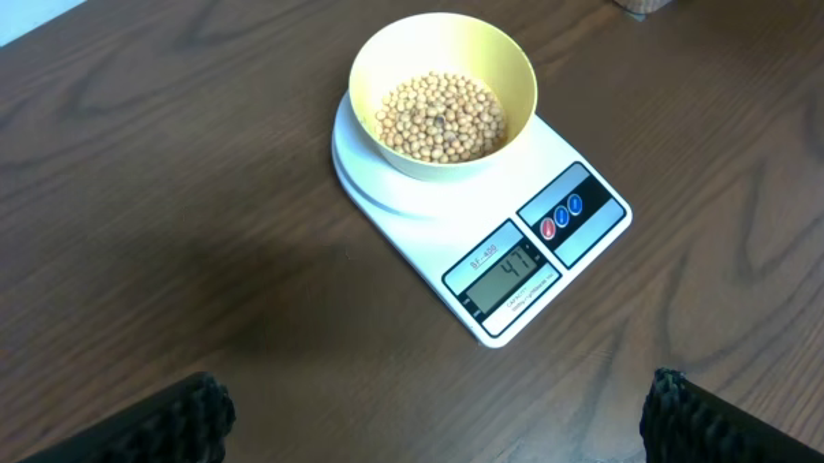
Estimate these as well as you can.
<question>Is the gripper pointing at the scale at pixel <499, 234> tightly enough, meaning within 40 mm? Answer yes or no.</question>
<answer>No.</answer>
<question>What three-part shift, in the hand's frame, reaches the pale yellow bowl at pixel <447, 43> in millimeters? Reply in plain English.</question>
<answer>Approximately 5 mm to the right, 64 mm up and 274 mm forward.</answer>
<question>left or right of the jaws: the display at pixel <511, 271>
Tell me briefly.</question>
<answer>Right, judging by the image.</answer>
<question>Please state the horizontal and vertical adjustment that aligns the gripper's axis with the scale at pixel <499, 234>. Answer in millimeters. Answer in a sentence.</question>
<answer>In the gripper frame, pointing the fingers straight at the scale at pixel <499, 234> calls for a shift of 41 mm to the right and 57 mm down.</answer>
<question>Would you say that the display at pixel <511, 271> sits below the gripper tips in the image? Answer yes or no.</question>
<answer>No.</answer>
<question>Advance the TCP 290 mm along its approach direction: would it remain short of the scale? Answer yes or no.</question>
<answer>No.</answer>
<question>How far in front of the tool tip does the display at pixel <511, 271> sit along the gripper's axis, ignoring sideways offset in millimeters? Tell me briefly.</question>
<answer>196 mm or so.</answer>
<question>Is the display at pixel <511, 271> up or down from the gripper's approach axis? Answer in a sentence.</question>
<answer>For pointing at the display at pixel <511, 271>, the required vertical shift in the tool frame is down.</answer>
